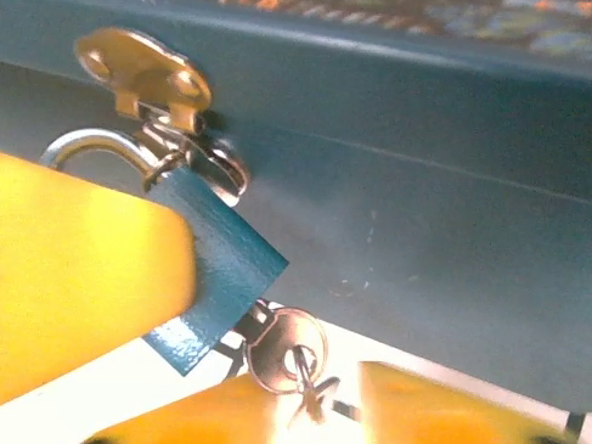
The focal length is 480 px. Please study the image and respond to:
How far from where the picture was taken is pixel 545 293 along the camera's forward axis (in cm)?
9.0

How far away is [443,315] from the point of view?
0.371 feet

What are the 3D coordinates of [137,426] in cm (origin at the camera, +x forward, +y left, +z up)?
(6.9, 2.2, -2.9)

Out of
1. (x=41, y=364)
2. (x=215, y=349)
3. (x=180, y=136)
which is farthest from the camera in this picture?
(x=215, y=349)

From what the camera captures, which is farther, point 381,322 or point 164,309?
point 381,322

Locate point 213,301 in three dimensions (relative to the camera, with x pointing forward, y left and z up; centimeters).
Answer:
(7.6, 1.3, -1.2)

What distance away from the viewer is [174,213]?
2.92 inches

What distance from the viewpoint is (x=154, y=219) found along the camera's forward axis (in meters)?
0.071

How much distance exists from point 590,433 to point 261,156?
0.120m

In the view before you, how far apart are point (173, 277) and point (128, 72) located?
0.035m

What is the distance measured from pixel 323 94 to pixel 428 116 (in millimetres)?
15

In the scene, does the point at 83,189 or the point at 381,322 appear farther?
the point at 381,322

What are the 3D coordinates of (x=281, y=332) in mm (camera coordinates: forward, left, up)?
(88, 3, -20)

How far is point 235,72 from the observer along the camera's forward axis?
2.80 inches

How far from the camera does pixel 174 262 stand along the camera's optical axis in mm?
73

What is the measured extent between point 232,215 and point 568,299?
64 mm

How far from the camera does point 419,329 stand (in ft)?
0.408

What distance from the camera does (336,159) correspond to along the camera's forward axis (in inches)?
3.33

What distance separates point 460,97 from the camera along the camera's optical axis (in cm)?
5.9

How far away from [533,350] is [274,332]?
0.062 m

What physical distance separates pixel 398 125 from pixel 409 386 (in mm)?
43

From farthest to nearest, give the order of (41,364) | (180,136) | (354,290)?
1. (354,290)
2. (180,136)
3. (41,364)

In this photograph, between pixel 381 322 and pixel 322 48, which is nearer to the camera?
pixel 322 48
